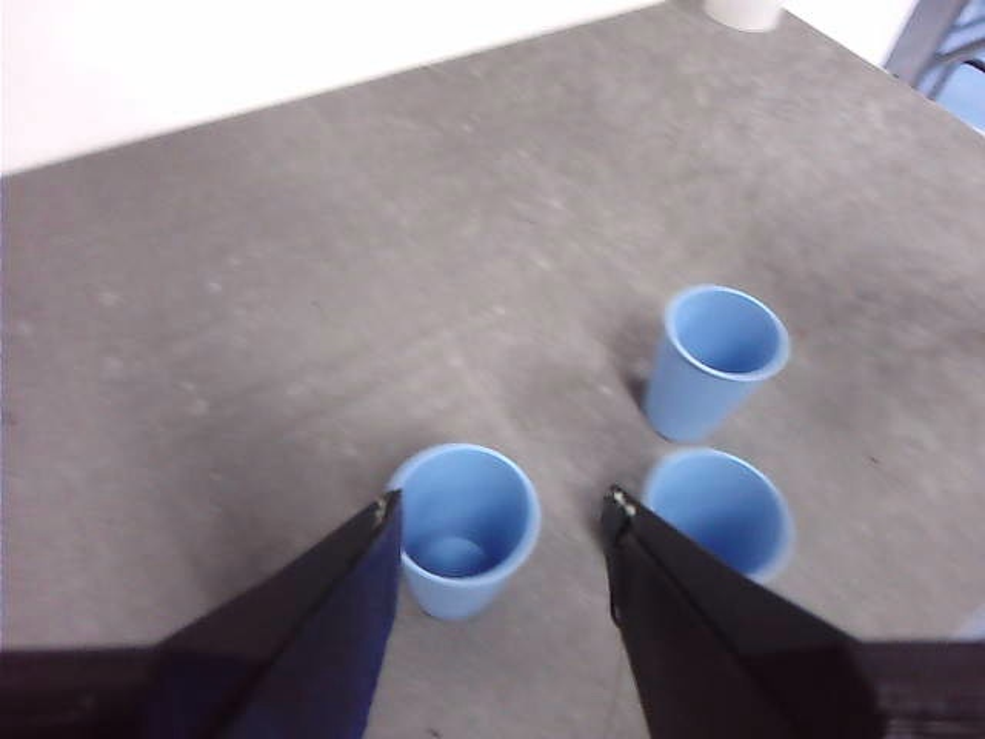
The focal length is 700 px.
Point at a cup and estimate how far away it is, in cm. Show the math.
Position in the image: (724, 345)
Endpoints: (644, 407), (761, 303)
Size in the image = √((761 - 644)² + (407 - 303)²) = 157 px
True size ≈ 12.1 cm
Depth = focal length · true size / size in the image = 700 · 12.1 / 157 = 53.9 cm
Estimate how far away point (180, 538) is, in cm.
46.7
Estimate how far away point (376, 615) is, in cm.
11.1
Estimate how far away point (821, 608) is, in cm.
48.4
